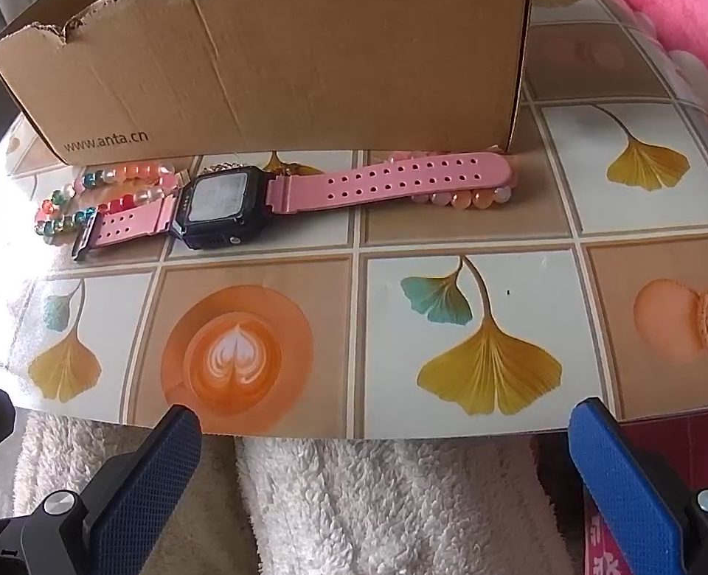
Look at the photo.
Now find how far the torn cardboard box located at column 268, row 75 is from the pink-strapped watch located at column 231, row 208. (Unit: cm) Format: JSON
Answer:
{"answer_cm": 6.5}
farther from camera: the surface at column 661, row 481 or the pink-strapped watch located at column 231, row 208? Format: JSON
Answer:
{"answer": "pink-strapped watch located at column 231, row 208"}
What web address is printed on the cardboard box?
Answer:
www.anta.cn
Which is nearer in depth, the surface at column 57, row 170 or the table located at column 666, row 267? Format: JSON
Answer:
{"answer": "table located at column 666, row 267"}
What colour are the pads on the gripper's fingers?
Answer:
The pads on the gripper's fingers are blue.
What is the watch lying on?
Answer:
The patterned tablecloth
